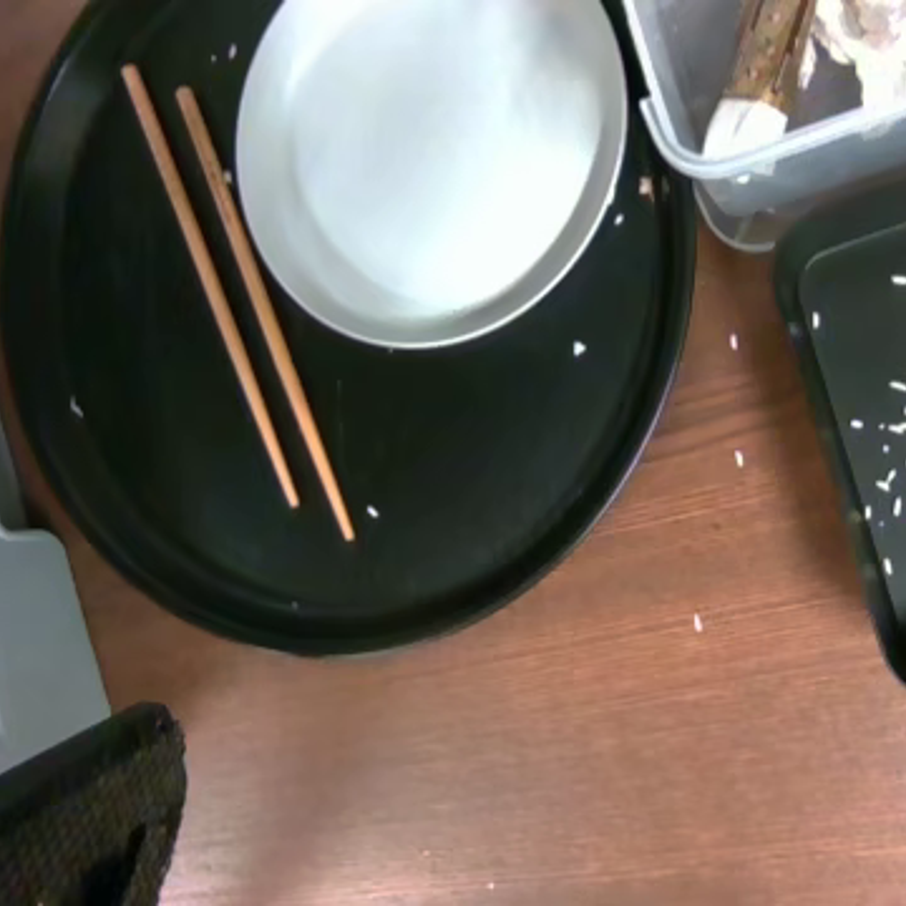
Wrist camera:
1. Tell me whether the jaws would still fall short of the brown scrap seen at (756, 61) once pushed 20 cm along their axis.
yes
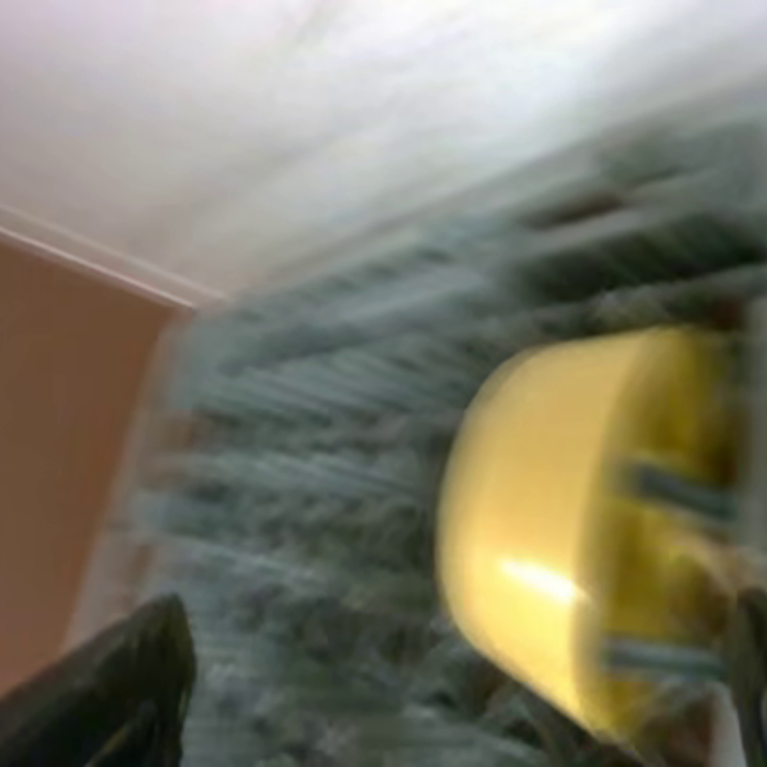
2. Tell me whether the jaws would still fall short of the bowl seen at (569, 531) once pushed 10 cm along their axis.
no
